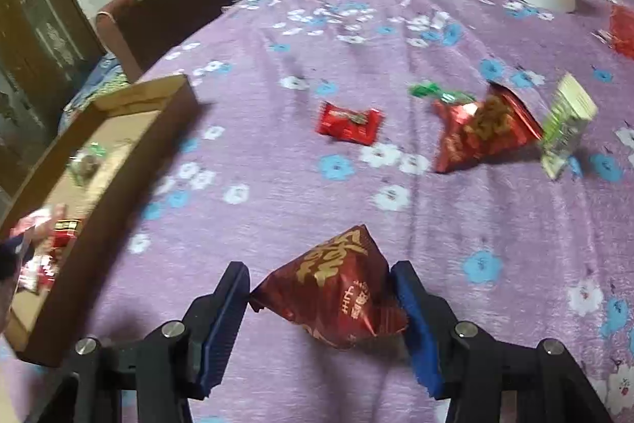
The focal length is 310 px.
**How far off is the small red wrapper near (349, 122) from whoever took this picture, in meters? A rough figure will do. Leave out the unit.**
0.21

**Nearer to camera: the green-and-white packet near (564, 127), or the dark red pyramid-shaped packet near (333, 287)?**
dark red pyramid-shaped packet

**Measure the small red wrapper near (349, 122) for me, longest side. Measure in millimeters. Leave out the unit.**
43

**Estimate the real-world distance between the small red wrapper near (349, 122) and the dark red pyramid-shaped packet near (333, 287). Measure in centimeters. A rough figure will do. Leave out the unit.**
14

